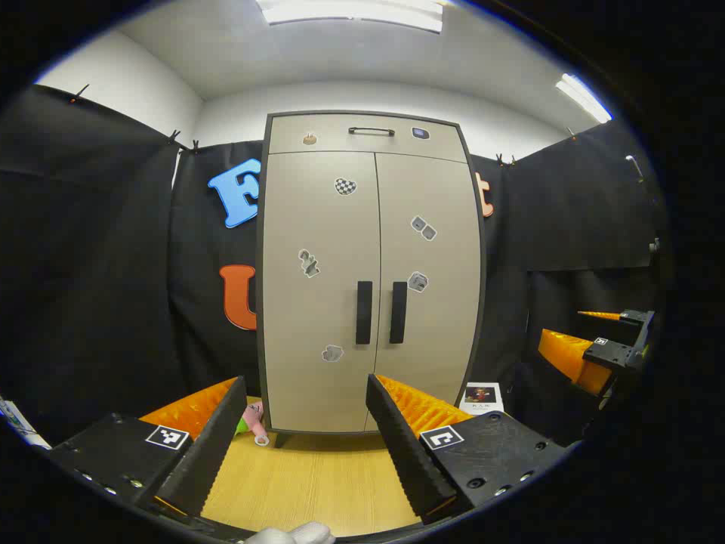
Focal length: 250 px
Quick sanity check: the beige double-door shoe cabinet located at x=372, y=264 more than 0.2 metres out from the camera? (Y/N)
Y
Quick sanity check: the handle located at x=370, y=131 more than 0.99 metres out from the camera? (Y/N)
N
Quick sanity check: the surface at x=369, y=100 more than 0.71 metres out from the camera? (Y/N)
Y
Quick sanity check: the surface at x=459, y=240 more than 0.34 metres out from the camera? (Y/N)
Y
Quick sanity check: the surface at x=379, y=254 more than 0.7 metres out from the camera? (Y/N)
N
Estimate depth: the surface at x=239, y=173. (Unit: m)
Relative to the camera, the surface at x=239, y=173 sits at a depth of 0.880 metres.
